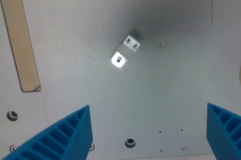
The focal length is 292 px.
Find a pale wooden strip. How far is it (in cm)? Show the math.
Pixel: (19, 29)
Opposite edges: (7, 33), (28, 29)
Size in pixels = √((28 - 7)² + (33 - 29)²) = 21 px
Physical size ≈ 3.2 cm
Distance from the camera = focal length · physical size / size in pixels = 292 · 3.2 / 21 = 44.5 cm
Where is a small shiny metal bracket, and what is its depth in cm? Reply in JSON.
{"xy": [124, 52], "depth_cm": 42.7}
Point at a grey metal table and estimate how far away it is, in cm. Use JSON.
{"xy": [183, 77], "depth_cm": 46.5}
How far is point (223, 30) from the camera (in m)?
0.44
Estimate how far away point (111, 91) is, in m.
0.47
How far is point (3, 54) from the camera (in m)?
0.45
